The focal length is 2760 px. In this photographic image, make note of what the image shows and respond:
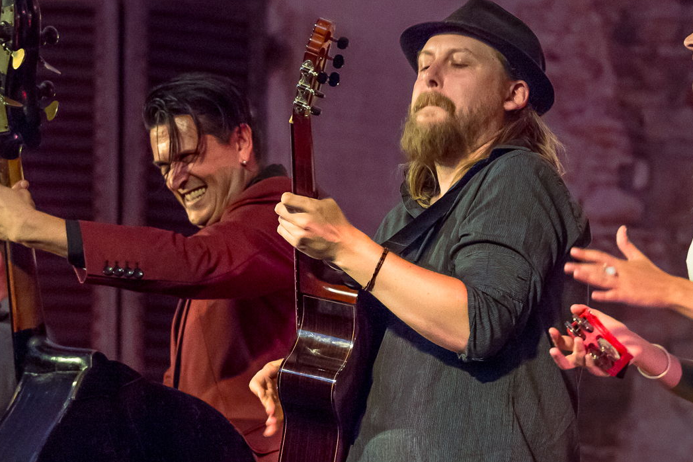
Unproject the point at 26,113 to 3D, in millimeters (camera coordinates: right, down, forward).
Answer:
(-694, -256, 5976)

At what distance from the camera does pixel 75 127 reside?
11.9 m

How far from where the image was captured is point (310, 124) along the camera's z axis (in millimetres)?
5054

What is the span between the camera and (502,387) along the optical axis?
184 inches

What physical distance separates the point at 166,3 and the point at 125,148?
2.38 ft

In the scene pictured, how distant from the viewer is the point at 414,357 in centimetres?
483

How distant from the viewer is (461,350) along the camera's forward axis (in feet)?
14.9

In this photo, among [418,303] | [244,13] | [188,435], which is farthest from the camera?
[244,13]

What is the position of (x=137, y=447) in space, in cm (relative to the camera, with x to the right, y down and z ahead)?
(-43, 45, 569)

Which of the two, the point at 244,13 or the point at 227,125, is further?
the point at 244,13

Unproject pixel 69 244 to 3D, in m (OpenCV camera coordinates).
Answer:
(-0.55, 0.03, 5.50)

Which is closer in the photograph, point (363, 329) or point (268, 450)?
point (363, 329)

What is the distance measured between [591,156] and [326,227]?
333 inches

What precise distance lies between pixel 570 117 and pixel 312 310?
8.17 metres

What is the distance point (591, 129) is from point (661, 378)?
26.7ft

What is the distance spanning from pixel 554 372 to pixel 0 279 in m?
4.89

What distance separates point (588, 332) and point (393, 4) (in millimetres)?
8311

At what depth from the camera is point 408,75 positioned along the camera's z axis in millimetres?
12710

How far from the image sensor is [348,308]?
4.97 meters

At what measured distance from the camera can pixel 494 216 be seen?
15.6ft

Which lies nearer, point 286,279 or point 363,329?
point 363,329

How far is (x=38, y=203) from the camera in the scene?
37.8 ft

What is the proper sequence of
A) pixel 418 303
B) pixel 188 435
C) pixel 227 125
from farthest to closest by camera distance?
pixel 227 125 → pixel 188 435 → pixel 418 303
